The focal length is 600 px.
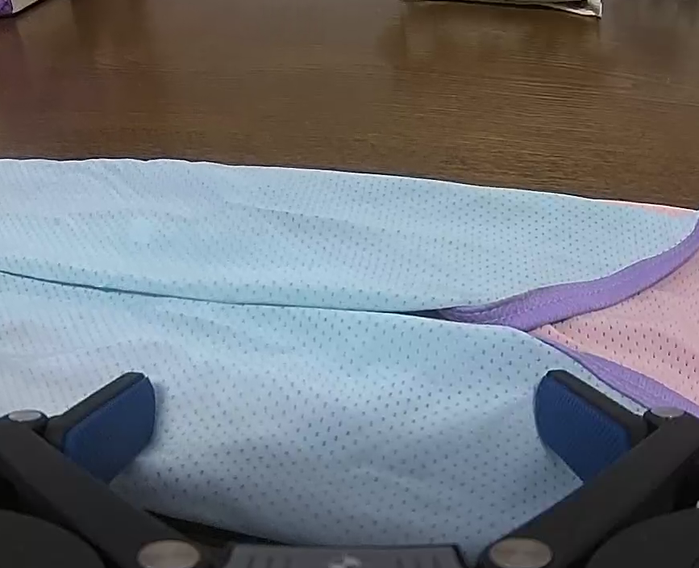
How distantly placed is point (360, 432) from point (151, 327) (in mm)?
73

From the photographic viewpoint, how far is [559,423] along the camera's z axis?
0.410 ft

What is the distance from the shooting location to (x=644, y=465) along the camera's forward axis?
7.6 cm

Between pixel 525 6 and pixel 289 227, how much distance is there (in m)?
0.343

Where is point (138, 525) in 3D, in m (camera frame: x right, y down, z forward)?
(-0.025, 0.029, 0.064)

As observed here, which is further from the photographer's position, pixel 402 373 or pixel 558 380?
pixel 402 373

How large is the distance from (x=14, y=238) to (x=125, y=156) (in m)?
0.077

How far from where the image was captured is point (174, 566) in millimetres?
57

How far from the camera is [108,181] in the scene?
0.232 meters

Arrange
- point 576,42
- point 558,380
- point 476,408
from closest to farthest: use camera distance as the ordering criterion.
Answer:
1. point 558,380
2. point 476,408
3. point 576,42

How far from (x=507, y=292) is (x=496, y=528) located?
77 mm

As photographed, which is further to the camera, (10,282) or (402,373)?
(10,282)

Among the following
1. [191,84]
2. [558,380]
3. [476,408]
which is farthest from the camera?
[191,84]

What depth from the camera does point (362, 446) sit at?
0.146 m

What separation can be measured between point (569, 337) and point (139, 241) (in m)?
0.148

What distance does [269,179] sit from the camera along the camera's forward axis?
228 mm

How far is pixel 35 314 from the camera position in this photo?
0.180 m

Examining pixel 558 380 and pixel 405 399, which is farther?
pixel 405 399

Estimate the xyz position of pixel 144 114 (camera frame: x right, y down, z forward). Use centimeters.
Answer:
(-11.0, -8.9, 29.9)

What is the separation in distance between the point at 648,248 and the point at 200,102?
0.236m

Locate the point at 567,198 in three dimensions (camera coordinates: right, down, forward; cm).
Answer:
(8.5, -3.2, 22.1)

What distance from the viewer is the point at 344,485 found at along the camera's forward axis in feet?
0.458

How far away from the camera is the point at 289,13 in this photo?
425 mm
